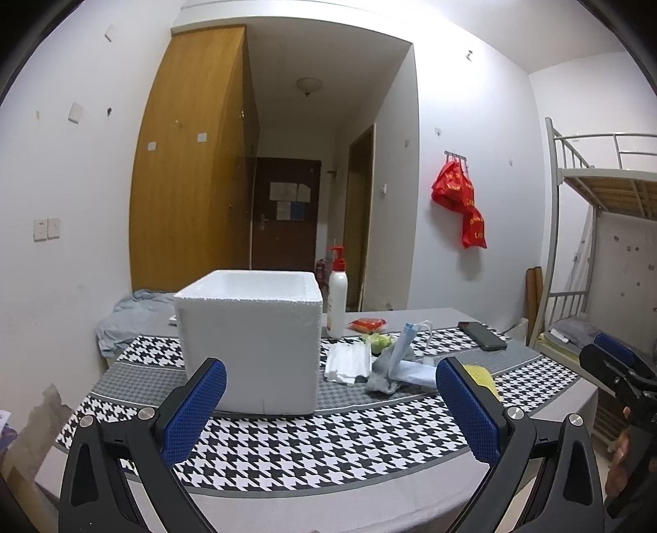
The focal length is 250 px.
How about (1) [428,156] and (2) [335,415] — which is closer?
(2) [335,415]

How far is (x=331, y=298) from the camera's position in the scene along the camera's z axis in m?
0.536

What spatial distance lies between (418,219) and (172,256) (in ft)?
5.096

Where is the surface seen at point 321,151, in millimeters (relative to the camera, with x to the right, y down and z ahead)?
(-142, -2175, 3702)

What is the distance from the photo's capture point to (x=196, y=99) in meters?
1.109

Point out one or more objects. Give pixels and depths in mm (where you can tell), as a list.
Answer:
- pump bottle (338, 301): 530 mm
- bunk bed (554, 198)
- red packet (368, 325): 584 mm
- yellow foam net (481, 375)
- white foam box (251, 338): 267 mm
- houndstooth tablecloth (312, 443): 255 mm

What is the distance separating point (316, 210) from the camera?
12.874 feet

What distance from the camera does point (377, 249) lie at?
6.916ft

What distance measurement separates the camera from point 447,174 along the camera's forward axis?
1.395 meters

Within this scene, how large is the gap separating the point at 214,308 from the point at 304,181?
153.92 inches

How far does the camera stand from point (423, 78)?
4.136 ft

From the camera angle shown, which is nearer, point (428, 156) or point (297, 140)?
point (428, 156)

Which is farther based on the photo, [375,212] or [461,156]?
[375,212]

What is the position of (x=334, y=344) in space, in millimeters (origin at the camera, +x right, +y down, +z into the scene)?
(9, 119, 502)

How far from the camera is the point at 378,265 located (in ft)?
6.836

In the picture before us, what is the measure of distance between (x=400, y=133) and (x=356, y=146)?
1127 millimetres

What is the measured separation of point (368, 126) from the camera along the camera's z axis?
2193 millimetres

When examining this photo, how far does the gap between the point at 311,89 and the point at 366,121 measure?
0.725 m
